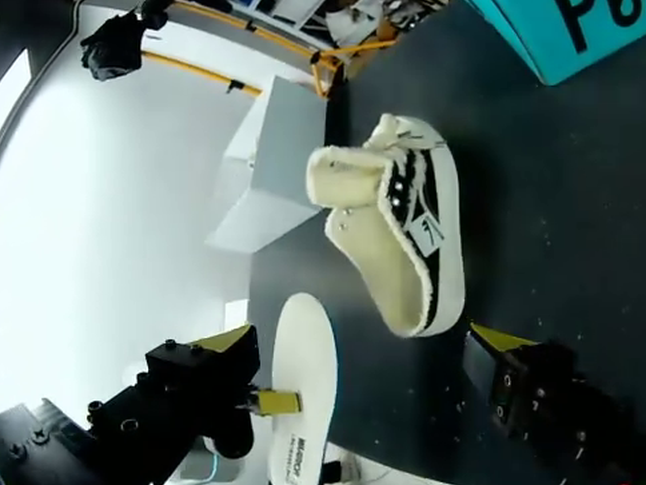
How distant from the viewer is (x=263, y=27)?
1718mm

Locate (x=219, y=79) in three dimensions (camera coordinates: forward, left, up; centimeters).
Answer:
(127.9, 59.4, 86.5)

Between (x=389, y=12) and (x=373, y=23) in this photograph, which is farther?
(x=373, y=23)

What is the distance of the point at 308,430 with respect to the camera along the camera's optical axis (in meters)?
0.228

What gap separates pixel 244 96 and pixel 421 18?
4.540 feet

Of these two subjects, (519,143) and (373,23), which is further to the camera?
(373,23)

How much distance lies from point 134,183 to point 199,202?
0.447m

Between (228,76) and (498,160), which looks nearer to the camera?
(498,160)

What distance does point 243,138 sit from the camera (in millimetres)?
740

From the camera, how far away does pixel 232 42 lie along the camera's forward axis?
1685 millimetres

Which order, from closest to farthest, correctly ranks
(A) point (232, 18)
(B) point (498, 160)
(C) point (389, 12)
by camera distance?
(B) point (498, 160)
(C) point (389, 12)
(A) point (232, 18)

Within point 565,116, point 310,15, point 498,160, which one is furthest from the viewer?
point 310,15

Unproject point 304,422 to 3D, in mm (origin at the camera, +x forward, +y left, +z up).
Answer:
(234, 23, -174)

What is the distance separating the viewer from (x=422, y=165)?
262 millimetres

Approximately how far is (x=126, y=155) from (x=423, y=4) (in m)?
1.935

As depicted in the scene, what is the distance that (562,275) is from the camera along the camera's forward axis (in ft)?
0.547

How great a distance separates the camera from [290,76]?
81.53 inches

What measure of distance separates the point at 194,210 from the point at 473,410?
1.686 m

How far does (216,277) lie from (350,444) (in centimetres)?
139.4

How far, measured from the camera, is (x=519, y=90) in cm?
21.3

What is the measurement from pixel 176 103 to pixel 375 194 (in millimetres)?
1933

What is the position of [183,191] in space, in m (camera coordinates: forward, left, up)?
(1.555, 0.859, 0.296)

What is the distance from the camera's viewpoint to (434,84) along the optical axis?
325 millimetres
